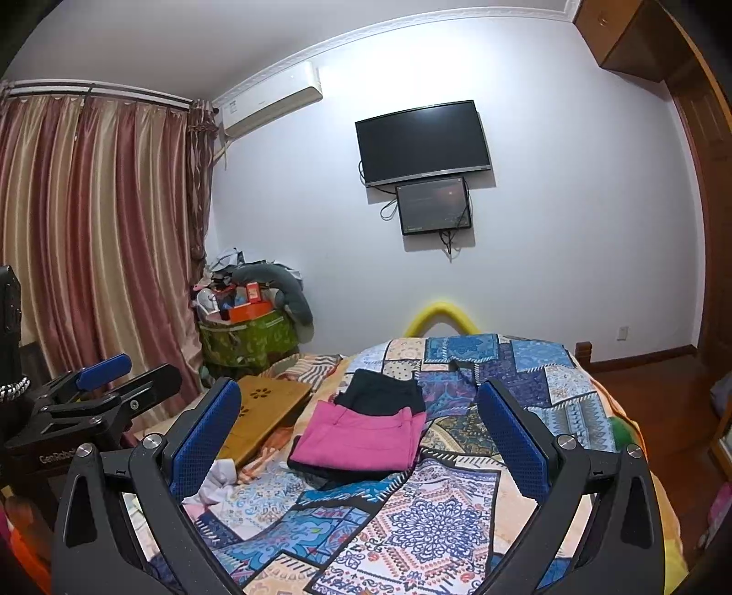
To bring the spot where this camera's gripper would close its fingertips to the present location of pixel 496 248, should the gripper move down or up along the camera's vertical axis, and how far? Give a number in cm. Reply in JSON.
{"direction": "up", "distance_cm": 34.2}

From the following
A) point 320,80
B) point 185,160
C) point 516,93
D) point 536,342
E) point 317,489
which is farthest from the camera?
point 185,160

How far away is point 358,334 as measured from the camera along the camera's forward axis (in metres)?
1.854

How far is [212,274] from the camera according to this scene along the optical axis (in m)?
1.888

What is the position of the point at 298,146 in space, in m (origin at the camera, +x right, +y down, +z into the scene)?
(-0.401, -1.065, 1.685)

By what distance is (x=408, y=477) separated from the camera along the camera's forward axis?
0.414 meters

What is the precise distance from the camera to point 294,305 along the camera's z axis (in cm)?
183.3

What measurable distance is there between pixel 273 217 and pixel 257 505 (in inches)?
71.30

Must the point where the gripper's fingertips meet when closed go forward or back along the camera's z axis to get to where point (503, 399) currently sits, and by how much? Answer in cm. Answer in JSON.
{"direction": "back", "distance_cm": 3.5}

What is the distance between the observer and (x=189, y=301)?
1.753 metres

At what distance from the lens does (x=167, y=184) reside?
159.4 cm

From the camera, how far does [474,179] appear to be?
4.499 ft

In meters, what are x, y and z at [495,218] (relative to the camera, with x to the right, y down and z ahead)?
(0.757, -0.473, 1.385)

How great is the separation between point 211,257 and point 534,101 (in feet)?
8.312

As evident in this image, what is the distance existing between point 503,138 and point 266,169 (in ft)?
5.181

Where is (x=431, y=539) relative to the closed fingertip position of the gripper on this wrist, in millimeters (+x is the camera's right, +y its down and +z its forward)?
(88, 252, 119)

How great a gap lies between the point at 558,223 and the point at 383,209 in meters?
1.043

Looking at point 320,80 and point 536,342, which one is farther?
point 320,80

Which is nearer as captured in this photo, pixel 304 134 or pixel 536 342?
pixel 536 342

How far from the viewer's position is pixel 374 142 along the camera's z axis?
1452 millimetres

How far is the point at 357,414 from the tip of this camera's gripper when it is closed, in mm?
514

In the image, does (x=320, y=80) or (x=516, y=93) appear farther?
(x=320, y=80)

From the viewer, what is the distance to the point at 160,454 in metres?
0.064

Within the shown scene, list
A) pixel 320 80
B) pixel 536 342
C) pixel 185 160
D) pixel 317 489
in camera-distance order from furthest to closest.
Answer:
pixel 185 160, pixel 320 80, pixel 536 342, pixel 317 489

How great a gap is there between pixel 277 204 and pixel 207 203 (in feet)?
2.179

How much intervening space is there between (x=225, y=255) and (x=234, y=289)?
291mm

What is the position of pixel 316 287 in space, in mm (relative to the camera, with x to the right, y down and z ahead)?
(-279, -111, 1883)
